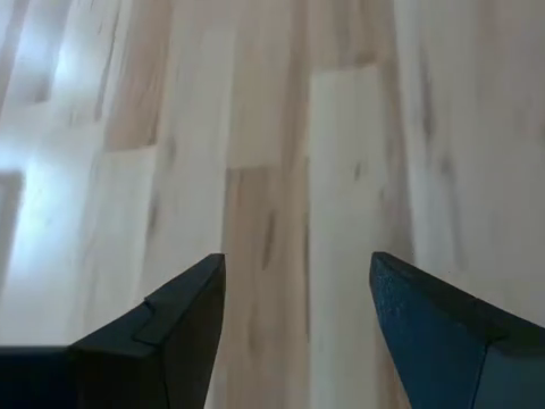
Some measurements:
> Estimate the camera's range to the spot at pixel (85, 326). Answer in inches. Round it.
It's roughly 7 inches from the lens.
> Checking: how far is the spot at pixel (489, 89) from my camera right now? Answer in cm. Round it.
Roughly 16 centimeters from the viewpoint.
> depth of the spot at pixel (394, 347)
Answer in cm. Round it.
It's roughly 9 centimeters from the lens.
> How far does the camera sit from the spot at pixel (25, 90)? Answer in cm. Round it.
The depth is 26 centimeters.
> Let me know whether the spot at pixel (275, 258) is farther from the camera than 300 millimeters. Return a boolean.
False
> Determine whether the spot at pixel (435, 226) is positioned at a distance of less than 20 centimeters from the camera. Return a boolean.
True
